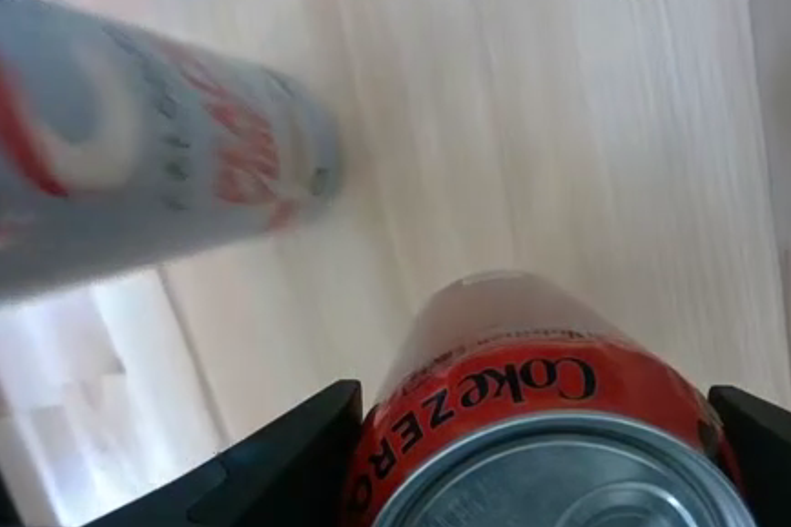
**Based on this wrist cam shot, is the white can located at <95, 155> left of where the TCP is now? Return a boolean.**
True

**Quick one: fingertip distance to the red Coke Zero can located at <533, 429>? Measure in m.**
0.036

